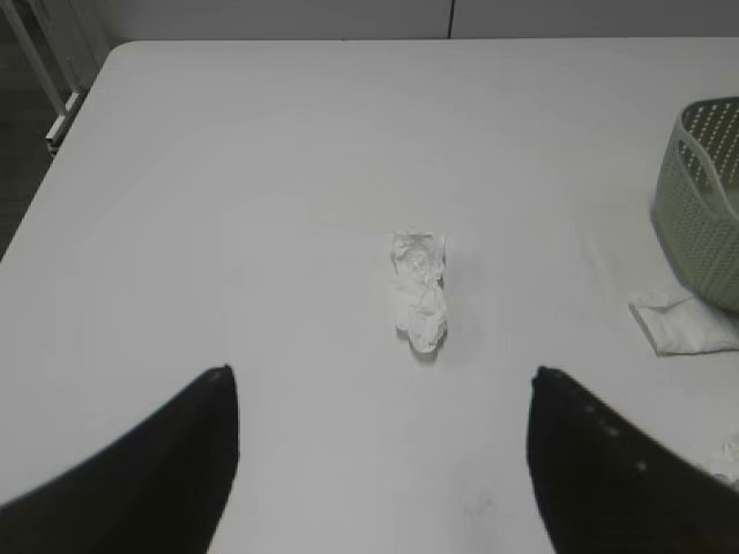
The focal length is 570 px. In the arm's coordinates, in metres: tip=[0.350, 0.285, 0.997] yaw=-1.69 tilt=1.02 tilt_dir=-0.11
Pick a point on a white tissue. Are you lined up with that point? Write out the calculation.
White tissue: pixel (417, 254)
Where the gripper would land if lowered straight down: below the image
Offset right in the image ≈ 0.030 m
Offset up in the image ≈ 0.207 m
Image right, in the arm's axes = (cos(yaw), sin(yaw)) = (cos(-1.69), sin(-1.69)) = (-0.119, -0.993)
Image up, in the arm's axes = (-sin(yaw), cos(yaw)) = (0.993, -0.119)
Move = offset right × image right + offset up × image up = 0.030 × (-0.119, -0.993) + 0.207 × (0.993, -0.119) = (0.202, -0.054) m
Goal = tip + move = (0.350, 0.285) + (0.202, -0.054) = (0.552, 0.231) m
Distance to move = √(0.202² + (-0.054)²) = 0.209 m
Lined up (within 0.02 m)? 0.209 ≥ 0.02, so no
